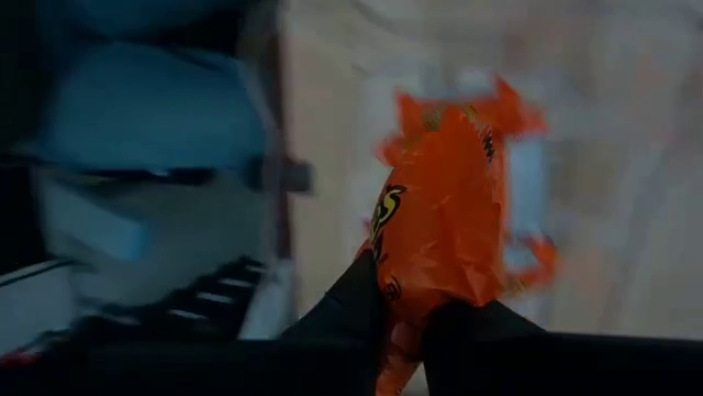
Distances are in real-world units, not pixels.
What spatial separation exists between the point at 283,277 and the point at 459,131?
0.789 feet

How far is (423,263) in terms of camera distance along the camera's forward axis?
7.5 centimetres

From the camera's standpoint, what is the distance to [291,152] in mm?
281

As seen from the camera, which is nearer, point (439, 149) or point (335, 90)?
point (439, 149)

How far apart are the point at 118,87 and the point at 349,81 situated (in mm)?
227

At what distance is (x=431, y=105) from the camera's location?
0.743ft

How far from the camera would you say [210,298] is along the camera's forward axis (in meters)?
0.428

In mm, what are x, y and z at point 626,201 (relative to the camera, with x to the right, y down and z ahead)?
(158, 1, 205)

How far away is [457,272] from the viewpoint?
0.239 feet

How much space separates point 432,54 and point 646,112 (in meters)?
0.124

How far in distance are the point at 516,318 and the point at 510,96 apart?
0.575 ft

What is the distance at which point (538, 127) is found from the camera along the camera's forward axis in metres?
0.204

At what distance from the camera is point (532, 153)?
200 millimetres

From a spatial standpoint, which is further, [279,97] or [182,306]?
[182,306]

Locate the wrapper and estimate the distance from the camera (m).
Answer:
(412, 288), 0.074 m

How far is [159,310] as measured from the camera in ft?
1.365

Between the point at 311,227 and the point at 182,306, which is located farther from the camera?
the point at 182,306

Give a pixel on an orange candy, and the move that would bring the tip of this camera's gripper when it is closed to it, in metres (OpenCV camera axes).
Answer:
(446,209), offset (0.010, -0.016, -0.030)

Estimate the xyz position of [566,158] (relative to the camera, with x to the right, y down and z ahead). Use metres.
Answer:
(0.126, -0.024, 0.211)
